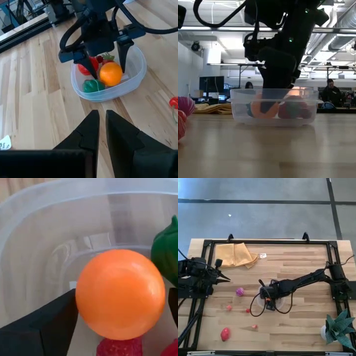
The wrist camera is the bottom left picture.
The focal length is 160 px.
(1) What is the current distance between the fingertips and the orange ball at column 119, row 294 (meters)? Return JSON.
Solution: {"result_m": 0.030}
